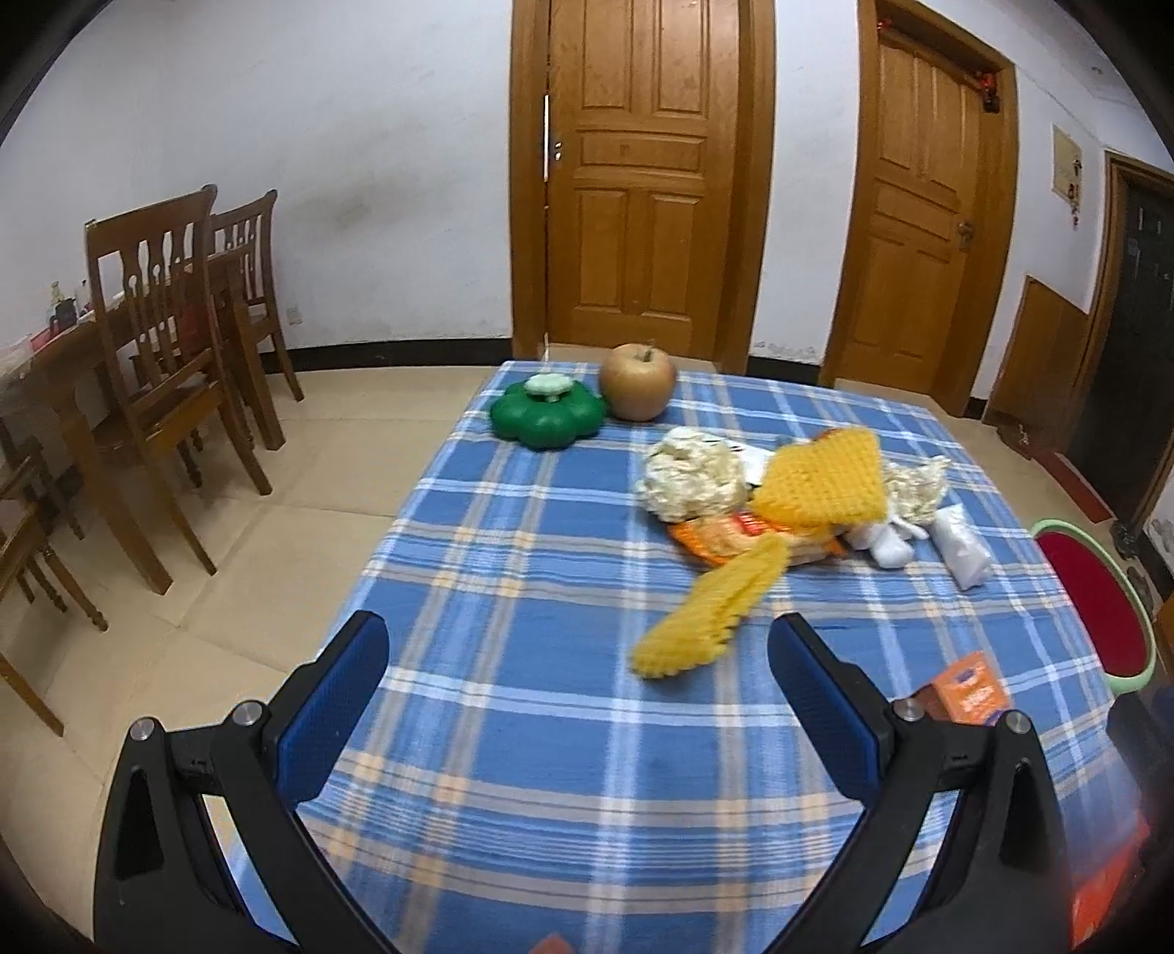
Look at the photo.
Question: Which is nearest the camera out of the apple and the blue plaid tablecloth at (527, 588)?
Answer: blue plaid tablecloth

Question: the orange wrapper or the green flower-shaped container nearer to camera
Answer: orange wrapper

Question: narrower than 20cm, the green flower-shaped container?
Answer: Yes.

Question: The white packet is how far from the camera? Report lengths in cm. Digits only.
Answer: 23

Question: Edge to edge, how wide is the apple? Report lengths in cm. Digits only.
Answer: 6

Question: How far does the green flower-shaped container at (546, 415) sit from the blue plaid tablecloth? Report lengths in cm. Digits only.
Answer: 15

